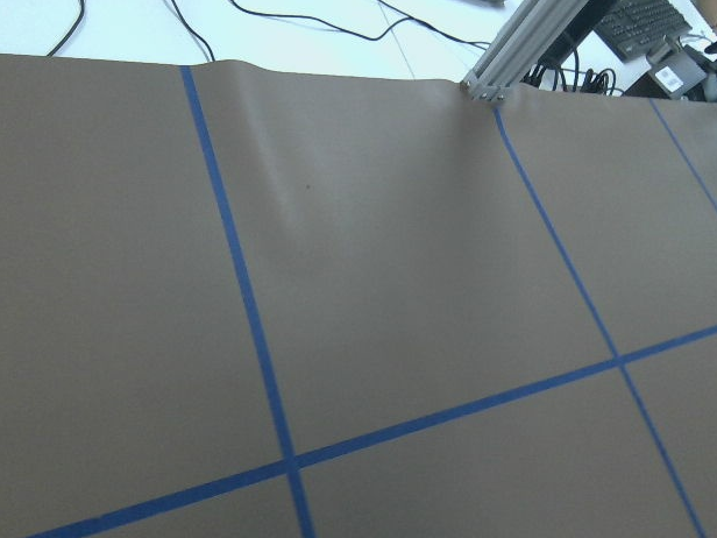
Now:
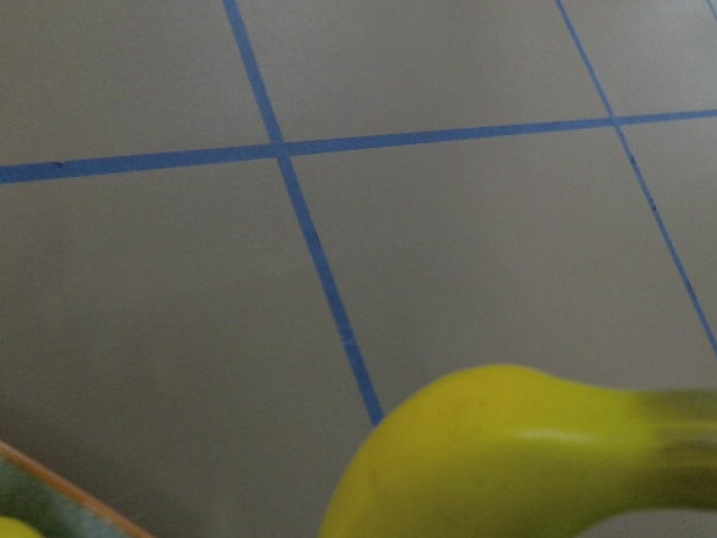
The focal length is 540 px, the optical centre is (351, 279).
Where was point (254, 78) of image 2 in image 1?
[272, 396]
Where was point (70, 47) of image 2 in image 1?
[117, 401]
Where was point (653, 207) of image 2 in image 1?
[664, 452]
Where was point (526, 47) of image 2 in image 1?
[526, 305]
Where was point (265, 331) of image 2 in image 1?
out of view
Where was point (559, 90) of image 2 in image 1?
[559, 343]
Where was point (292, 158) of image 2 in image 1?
[300, 472]
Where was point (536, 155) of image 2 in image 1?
[538, 419]
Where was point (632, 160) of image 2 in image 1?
[638, 402]
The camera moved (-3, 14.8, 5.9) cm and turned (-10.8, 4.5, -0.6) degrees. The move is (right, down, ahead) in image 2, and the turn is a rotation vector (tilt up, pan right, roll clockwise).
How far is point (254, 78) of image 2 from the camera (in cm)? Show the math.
Match in image 1: (272, 396)
Lens distortion: small
With the camera's turn undone = (272, 396) rotated by (10.8, -4.5, 0.6) degrees = (230, 292)
Parallax in y = 292 - 78 = 214 px
Pixels from centre = 292 - 279 = 13 px
Depth = (focal length · move down - pixels from centre · move ahead) / parallax = (540 · 14.8 - 13 · 5.9) / 214 = (7992 - 76.7) / 214 = 7915.3 / 214 = 37.0 cm
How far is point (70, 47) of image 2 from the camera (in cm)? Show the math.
Match in image 1: (117, 401)
Lens distortion: small
With the camera's turn undone = (117, 401) rotated by (10.8, -4.5, 0.6) degrees = (70, 297)
Parallax in y = 297 - 47 = 250 px
Pixels from centre = 297 - 279 = 18 px
Depth = (focal length · move down - pixels from centre · move ahead) / parallax = (540 · 14.8 - 18 · 5.9) / 250 = (7992 - 106.2) / 250 = 7885.8 / 250 = 31.5 cm
